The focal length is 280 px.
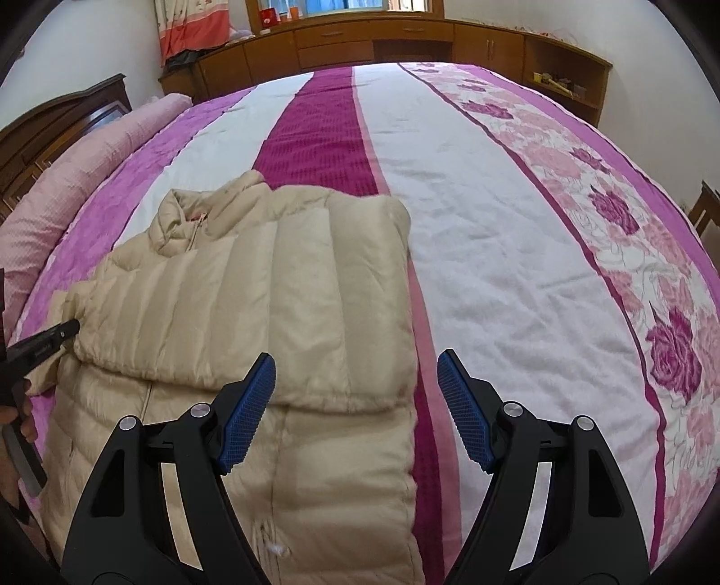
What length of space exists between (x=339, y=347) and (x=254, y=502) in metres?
0.117

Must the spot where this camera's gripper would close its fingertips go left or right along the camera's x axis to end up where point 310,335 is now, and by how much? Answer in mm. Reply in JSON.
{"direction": "left", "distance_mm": 30}

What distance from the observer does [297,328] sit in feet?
0.577

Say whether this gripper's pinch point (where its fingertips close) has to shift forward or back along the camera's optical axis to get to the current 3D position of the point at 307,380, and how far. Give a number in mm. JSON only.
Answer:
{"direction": "forward", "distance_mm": 31}

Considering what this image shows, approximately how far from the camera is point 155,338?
0.595ft

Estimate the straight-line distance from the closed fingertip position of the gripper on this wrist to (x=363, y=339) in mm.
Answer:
34

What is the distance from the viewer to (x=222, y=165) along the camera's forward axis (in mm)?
419

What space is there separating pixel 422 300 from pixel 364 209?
8.6cm

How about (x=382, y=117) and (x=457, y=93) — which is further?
(x=457, y=93)

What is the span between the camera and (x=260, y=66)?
4.679 feet

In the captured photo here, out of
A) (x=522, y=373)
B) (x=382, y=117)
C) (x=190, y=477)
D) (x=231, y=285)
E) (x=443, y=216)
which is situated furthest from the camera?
(x=382, y=117)

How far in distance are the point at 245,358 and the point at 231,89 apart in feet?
7.366

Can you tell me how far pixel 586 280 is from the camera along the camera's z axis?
0.645 feet

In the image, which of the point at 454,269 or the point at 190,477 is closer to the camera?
the point at 190,477

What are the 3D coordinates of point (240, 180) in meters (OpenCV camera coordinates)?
(-0.140, -0.129, 0.293)

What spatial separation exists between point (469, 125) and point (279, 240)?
1.354 ft

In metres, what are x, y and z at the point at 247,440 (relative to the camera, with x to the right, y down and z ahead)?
(-0.037, 0.052, 0.077)

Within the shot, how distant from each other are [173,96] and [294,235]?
61.15 inches

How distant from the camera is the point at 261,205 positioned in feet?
0.884

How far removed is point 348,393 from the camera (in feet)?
0.505

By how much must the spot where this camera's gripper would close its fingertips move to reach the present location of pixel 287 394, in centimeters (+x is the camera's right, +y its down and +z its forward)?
(-4.4, 3.1, 2.9)

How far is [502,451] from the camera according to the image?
0.189ft

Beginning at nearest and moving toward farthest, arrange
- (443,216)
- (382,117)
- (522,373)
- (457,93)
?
(522,373)
(443,216)
(382,117)
(457,93)

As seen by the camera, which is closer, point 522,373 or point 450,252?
point 522,373

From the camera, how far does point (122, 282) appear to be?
0.230 meters

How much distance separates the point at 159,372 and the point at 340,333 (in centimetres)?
15.1

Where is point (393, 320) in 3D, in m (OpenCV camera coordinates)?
(0.022, 0.020, 0.163)
